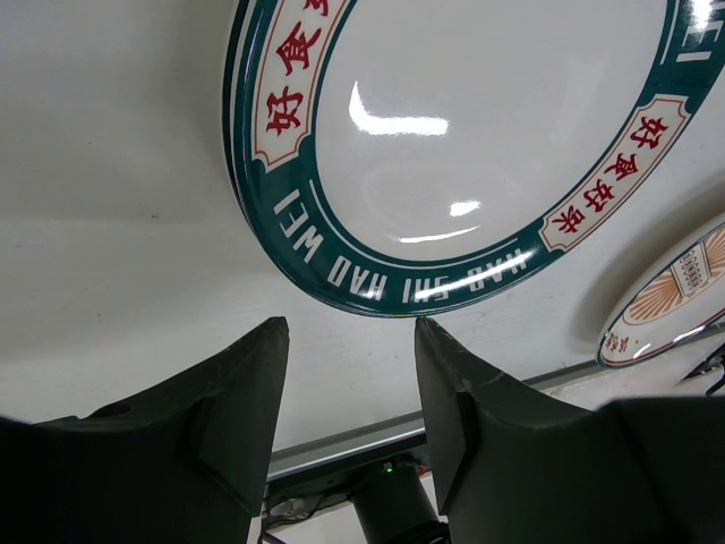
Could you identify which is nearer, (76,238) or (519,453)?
(519,453)

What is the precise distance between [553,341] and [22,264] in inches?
13.85

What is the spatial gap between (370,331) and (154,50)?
0.563 ft

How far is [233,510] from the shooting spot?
0.092 metres

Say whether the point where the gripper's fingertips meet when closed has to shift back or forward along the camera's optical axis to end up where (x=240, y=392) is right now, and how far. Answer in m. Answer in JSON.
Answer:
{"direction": "back", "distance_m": 0.053}

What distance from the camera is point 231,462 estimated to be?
3.54 inches

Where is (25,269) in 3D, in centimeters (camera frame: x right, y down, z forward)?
(-11.3, -0.3, 14.5)

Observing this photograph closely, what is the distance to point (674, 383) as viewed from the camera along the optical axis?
63.9 cm

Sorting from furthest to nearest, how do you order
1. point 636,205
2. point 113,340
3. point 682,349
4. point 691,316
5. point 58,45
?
1. point 682,349
2. point 691,316
3. point 636,205
4. point 113,340
5. point 58,45

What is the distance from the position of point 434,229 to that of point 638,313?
0.281m

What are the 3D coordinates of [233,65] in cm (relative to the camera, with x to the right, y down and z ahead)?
(-3.0, -4.9, 10.1)

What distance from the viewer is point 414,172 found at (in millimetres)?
167

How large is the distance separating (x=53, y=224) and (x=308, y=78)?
9.3 cm

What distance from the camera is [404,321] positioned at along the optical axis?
256 millimetres

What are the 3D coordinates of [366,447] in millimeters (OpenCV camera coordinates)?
(1, 139, 366)

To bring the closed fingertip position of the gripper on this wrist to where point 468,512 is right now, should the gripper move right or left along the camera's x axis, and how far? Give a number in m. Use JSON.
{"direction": "right", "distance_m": 0.023}

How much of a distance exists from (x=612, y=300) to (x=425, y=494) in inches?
8.76

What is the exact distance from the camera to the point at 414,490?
1.208ft

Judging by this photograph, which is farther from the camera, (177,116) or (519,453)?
(177,116)

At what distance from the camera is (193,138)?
136mm

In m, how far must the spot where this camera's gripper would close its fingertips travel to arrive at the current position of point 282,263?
0.030

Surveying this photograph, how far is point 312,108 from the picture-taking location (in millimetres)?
124

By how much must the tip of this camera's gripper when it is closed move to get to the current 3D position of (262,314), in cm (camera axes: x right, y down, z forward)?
(-4.2, 0.0, 5.6)

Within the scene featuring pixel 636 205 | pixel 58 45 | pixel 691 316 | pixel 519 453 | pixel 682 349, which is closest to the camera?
pixel 519 453

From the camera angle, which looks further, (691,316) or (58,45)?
(691,316)

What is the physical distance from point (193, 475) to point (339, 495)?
0.378 meters

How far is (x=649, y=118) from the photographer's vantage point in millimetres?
178
